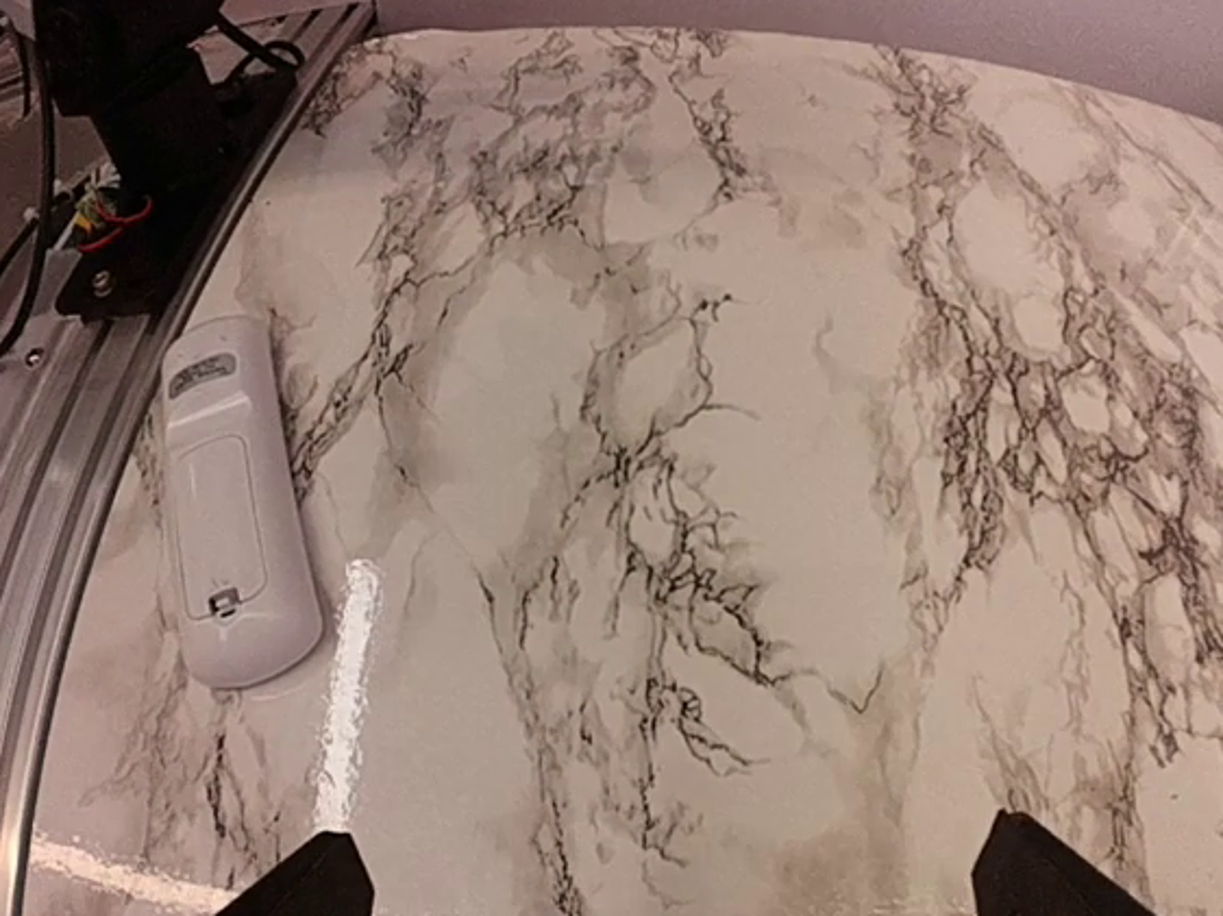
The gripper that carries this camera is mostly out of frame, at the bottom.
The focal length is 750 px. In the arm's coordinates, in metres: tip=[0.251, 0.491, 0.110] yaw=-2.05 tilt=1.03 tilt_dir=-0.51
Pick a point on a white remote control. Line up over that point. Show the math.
White remote control: pixel (233, 538)
Where the gripper would land: (651, 899)
Offset right in the picture ≈ -0.122 m
Offset up in the picture ≈ 0.088 m
Picture right, in the arm's axes = (cos(yaw), sin(yaw)) = (cos(-2.05), sin(-2.05)) = (-0.461, -0.887)
Picture up, in the arm's axes = (-sin(yaw), cos(yaw)) = (0.887, -0.461)
Move = offset right * picture right + offset up * picture up = -0.122 * (-0.461, -0.887) + 0.088 * (0.887, -0.461) = (0.134, 0.068) m
New position = tip + move = (0.251, 0.491) + (0.134, 0.068) = (0.385, 0.559) m
Distance to move = sqrt(0.134^2 + 0.068^2) = 0.150 m
Lined up already (within 0.02 m)? 0.150 >= 0.02, so no
